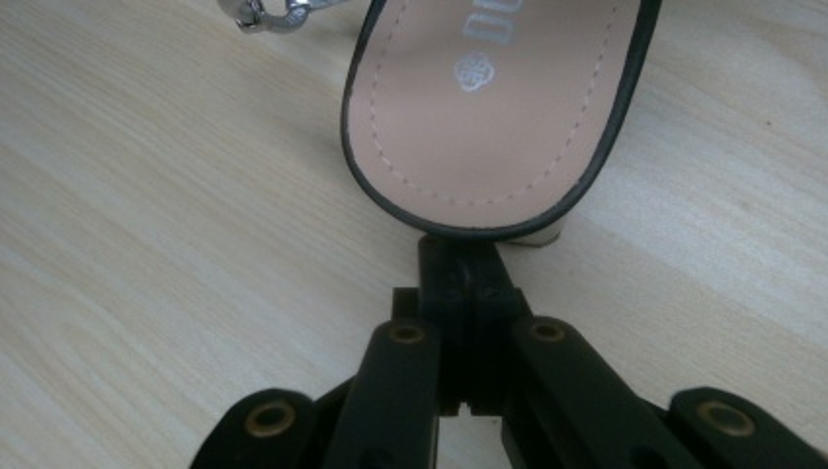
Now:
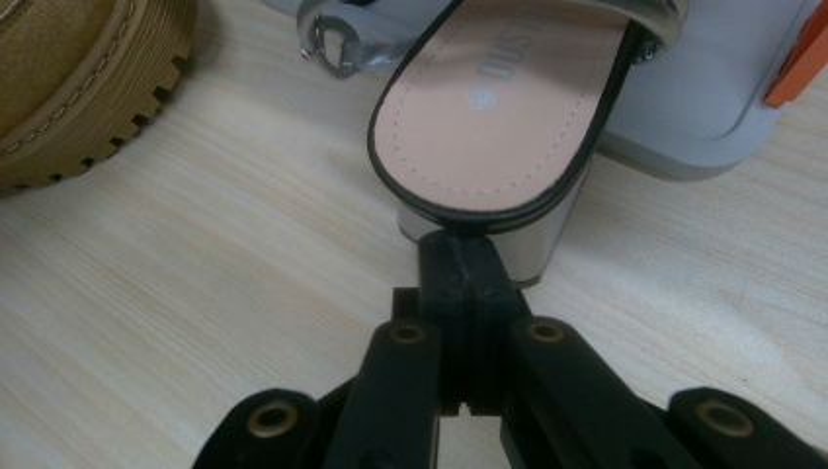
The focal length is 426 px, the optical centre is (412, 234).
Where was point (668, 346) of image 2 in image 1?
[690, 111]
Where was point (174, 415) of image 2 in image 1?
[115, 209]
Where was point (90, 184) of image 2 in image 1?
out of view
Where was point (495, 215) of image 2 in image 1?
moved
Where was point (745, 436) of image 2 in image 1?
on the gripper
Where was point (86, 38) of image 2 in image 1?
out of view
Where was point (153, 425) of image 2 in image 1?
[92, 220]
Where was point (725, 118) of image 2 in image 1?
out of view
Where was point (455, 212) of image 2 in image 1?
moved
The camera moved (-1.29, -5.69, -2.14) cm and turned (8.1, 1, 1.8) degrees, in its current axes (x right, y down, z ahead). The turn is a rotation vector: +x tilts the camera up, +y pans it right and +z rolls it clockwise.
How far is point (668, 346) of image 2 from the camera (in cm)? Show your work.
Match in image 1: (690, 111)
Lens distortion: small
With the camera's turn undone = (690, 111) rotated by (-8.1, -1, -1.8) degrees = (668, 167)
Shift in y = 167 − 346 = -179 px
Pixels from centre = 167 − 234 = -67 px
Depth = (focal length × move down − pixels from centre × move ahead) ÷ shift = (426 × (-5.69) − (-67) × (-2.14)) ÷ (-179) = (-2423.94 − 143.38) ÷ (-179) = -2567.32 ÷ (-179) = 14.3 cm
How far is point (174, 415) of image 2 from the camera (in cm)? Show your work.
Match in image 1: (115, 209)
Lens distortion: small
With the camera's turn undone = (115, 209) rotated by (-8.1, -1, -1.8) degrees = (103, 279)
Shift in y = 279 − 415 = -136 px
Pixels from centre = 279 − 234 = 45 px
Depth = (focal length × move down − pixels from centre × move ahead) ÷ shift = (426 × (-5.69) − 45 × (-2.14)) ÷ (-136) = (-2423.94 − (-96.3)) ÷ (-136) = -2327.64 ÷ (-136) = 17.1 cm
